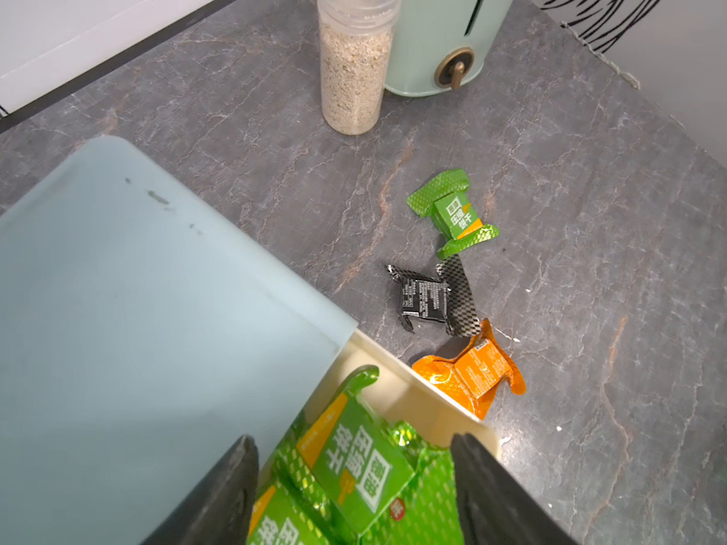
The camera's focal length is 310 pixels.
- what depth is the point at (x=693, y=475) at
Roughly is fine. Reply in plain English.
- It's 11 inches away.
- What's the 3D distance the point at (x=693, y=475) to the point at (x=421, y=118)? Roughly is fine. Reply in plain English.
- I get 16 inches.
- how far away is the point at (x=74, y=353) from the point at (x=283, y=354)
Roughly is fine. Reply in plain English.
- I'd say 3 inches.
